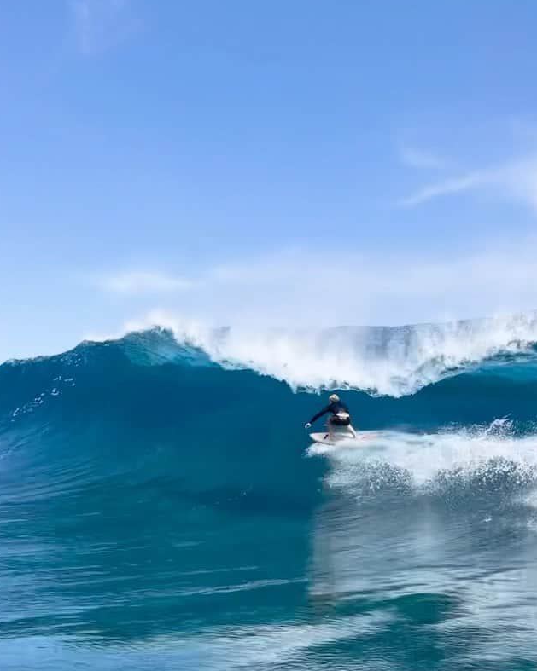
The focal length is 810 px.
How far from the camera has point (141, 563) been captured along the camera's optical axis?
979 centimetres

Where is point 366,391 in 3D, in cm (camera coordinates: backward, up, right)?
(-2269, -159, 275)

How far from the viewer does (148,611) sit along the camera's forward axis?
761cm

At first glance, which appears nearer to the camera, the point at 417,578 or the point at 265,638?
the point at 265,638

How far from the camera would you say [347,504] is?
12.8m

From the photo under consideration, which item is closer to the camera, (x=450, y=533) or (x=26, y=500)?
(x=450, y=533)

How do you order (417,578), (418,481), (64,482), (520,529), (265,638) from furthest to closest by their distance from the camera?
(64,482) → (418,481) → (520,529) → (417,578) → (265,638)

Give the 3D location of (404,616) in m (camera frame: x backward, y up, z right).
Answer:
(-6.99, -2.45, 1.18)

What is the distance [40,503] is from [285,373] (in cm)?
1105

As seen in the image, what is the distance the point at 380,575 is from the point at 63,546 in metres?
4.70

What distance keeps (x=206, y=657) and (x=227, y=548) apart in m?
4.38

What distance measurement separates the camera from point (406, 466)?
47.0 ft

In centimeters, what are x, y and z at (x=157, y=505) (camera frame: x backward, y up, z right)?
(-1409, -298, -194)

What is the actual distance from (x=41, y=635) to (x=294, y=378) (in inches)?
690

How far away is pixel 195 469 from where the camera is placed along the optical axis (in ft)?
55.4

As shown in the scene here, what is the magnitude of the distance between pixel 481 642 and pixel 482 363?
59.7ft

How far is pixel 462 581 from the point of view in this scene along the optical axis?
8.12 m

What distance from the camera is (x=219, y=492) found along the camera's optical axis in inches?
582

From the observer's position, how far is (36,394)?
85.6ft

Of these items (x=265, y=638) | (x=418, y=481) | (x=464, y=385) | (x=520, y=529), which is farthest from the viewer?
(x=464, y=385)

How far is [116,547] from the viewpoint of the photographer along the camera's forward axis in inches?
429

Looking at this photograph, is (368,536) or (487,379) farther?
(487,379)

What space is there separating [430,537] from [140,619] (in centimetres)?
442
